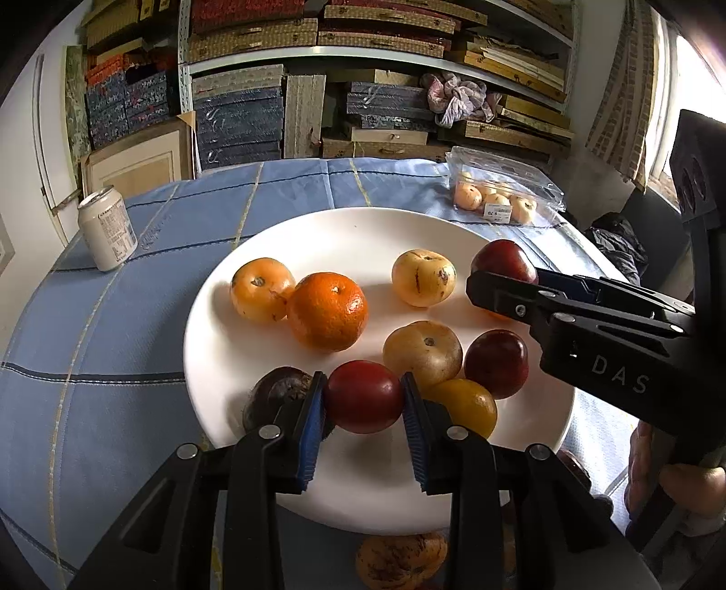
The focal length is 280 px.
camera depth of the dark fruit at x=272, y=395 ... 0.123 m.
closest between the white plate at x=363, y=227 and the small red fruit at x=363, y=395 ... The small red fruit.
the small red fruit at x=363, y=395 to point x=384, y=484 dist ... 0.054 m.
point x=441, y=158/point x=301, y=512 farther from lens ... Point x=441, y=158.
